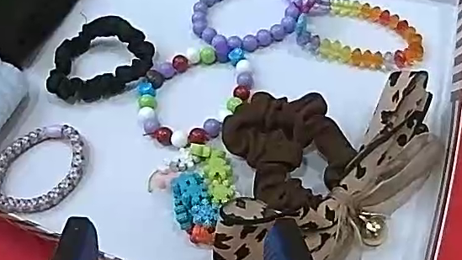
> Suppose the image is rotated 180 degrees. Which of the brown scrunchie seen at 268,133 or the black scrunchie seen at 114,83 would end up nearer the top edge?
The brown scrunchie.
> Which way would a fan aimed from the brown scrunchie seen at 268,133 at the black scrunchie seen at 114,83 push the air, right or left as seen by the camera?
Left.
